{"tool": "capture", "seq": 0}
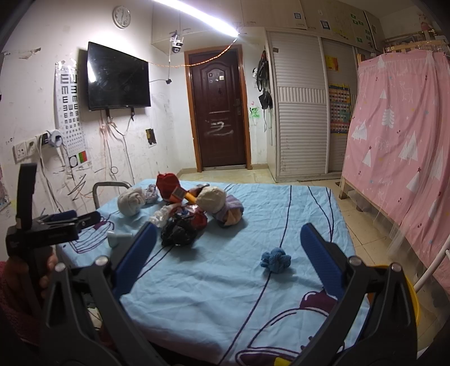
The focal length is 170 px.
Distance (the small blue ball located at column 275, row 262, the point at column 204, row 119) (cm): 271
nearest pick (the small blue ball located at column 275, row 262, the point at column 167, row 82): small blue ball located at column 275, row 262
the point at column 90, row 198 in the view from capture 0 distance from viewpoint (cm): 92
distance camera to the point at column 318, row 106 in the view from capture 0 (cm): 183
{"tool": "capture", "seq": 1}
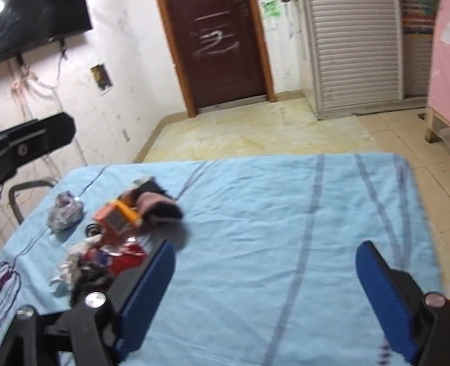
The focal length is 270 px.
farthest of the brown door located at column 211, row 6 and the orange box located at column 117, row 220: brown door
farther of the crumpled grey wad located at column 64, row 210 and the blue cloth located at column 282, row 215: crumpled grey wad
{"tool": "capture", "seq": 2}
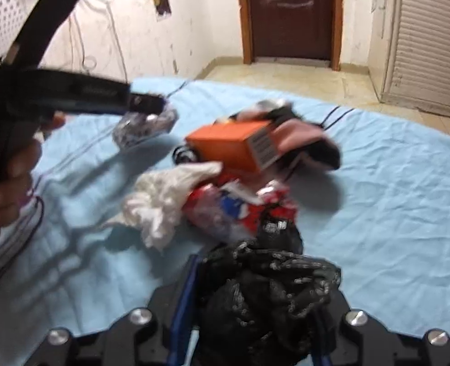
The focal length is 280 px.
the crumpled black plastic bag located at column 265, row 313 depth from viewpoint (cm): 9
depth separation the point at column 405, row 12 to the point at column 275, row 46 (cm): 111
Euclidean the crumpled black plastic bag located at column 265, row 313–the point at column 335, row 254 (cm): 9
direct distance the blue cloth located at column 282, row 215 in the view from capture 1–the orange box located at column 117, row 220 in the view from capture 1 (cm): 16
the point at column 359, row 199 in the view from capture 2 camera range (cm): 19
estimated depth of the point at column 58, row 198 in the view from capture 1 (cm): 35
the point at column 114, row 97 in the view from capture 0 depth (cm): 110
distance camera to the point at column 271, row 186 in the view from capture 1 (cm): 30
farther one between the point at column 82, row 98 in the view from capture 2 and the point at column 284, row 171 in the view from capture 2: point at column 284, row 171 in the view from capture 2
